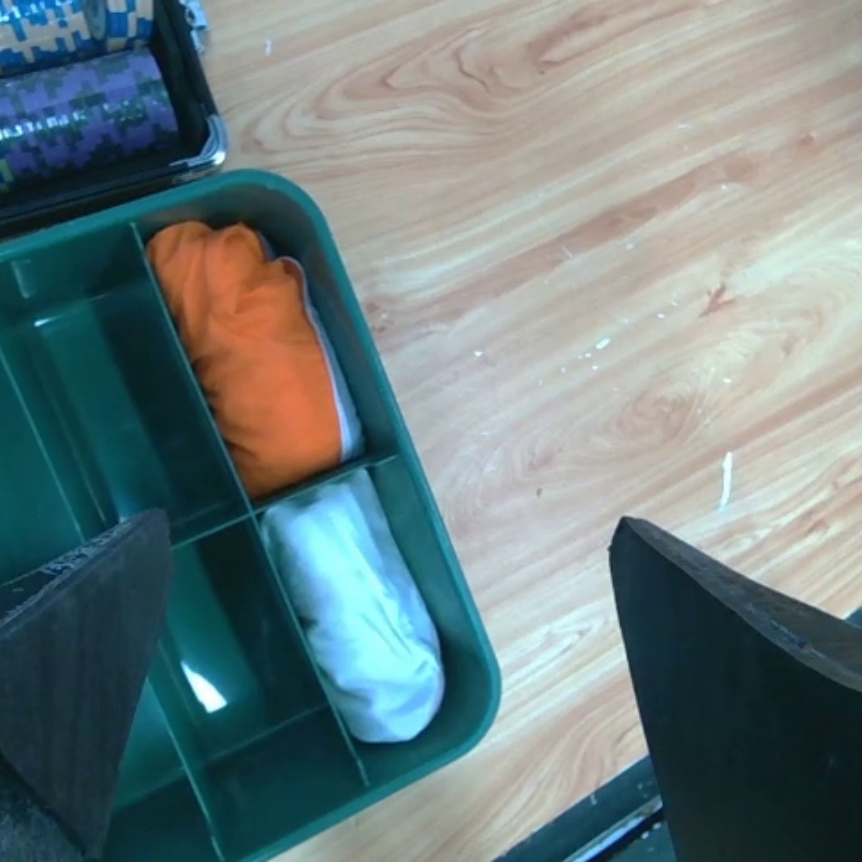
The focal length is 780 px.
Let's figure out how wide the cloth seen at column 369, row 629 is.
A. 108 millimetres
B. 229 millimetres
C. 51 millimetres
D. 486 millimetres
C. 51 millimetres
